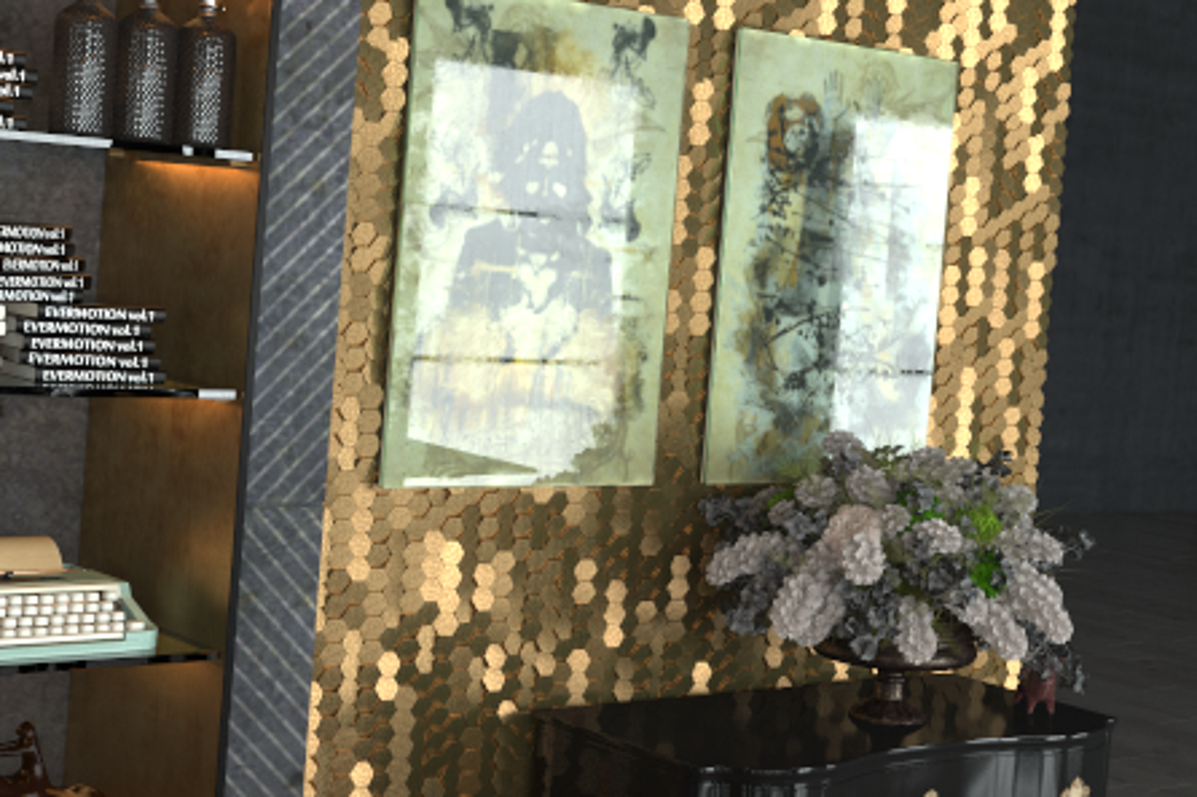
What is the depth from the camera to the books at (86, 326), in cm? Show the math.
Edges: (13, 331), (158, 322)
Real size parallel to the image plane: about 26.9 cm
Size in pixels = sqrt((158 - 13)^2 + (331 - 322)^2) = 145 px
Focal length: about 2380 px
Distance from the camera = focal length * real size / size in pixels = 2380 * 26.9 / 145 = 441.5 cm
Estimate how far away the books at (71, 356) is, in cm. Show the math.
Edges: (2, 357), (157, 358)
Real size parallel to the image plane: about 28.8 cm
Size in pixels = sqrt((157 - 2)^2 + (358 - 357)^2) = 155 px
Distance from the camera = focal length * real size / size in pixels = 2380 * 28.8 / 155 = 442.2 cm
